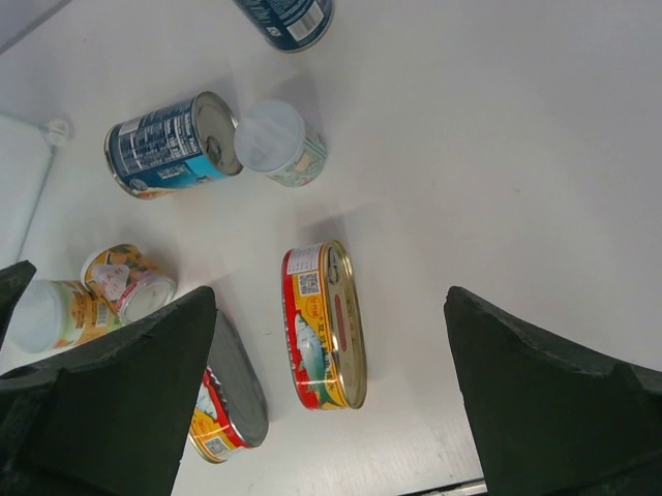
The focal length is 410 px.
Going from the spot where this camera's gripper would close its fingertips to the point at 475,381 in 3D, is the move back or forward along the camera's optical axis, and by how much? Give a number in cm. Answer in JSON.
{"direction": "back", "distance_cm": 3.3}

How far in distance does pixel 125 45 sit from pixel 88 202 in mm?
207

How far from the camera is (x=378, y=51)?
15.90 inches

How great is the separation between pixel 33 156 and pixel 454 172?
0.519 m

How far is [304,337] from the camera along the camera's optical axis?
12.99 inches

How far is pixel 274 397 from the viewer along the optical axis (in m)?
0.408

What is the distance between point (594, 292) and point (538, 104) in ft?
0.548

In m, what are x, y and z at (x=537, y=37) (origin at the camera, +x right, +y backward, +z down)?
(0.181, -0.356, -0.187)

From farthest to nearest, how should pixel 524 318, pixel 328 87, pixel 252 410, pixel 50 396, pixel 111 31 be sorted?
pixel 111 31 > pixel 328 87 > pixel 252 410 > pixel 524 318 > pixel 50 396

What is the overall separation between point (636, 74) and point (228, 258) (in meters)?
0.410

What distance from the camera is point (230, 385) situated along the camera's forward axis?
14.69 inches

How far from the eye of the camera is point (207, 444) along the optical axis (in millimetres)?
356

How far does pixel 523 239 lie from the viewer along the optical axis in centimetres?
34.5

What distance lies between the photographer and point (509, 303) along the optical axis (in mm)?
345

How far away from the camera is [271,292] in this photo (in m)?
0.419

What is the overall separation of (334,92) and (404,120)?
82 millimetres

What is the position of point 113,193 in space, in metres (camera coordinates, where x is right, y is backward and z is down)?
(-0.276, -0.501, -0.068)

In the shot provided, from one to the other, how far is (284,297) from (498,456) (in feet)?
0.834

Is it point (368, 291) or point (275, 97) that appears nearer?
point (368, 291)

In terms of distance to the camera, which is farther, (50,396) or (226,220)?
(226,220)

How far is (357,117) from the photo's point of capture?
40.5cm

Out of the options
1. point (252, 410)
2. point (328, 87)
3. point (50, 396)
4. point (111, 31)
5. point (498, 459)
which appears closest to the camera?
point (50, 396)

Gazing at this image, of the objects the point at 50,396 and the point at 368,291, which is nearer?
the point at 50,396

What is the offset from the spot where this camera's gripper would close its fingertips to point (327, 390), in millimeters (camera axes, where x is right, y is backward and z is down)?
(-4, -175, 98)

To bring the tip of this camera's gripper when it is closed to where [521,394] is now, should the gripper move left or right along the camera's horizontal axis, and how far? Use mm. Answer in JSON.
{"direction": "right", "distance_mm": 43}

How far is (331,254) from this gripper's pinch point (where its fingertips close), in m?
0.201

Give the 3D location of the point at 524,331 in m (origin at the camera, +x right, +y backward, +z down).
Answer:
(0.047, -0.098, 0.020)
